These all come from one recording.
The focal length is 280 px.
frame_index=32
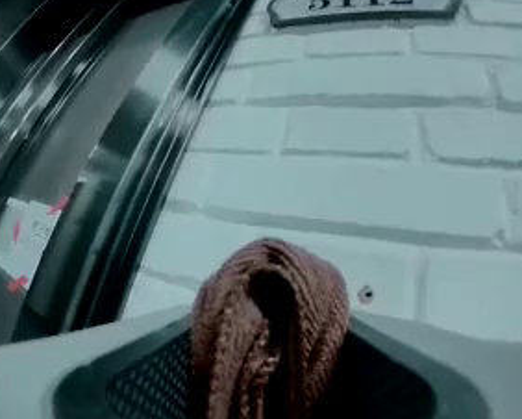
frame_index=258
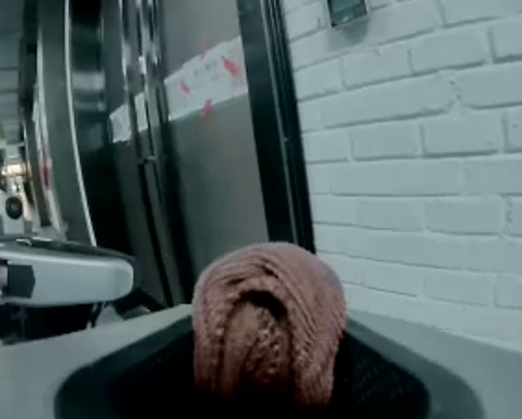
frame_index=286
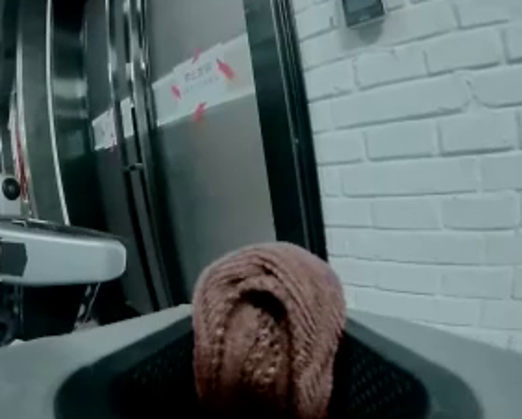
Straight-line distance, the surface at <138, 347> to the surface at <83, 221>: 2254 mm.
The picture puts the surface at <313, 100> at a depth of 518 mm.
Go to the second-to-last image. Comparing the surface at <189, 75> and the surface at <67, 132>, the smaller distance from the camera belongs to the surface at <189, 75>.
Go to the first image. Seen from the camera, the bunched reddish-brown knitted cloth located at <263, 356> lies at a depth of 97 mm.
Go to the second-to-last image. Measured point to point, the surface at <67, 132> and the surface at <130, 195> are 807 mm apart.
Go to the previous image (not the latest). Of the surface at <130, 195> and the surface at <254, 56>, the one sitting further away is the surface at <130, 195>.
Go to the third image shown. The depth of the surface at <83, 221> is 1927 mm.
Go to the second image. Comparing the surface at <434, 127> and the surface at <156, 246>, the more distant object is the surface at <156, 246>.
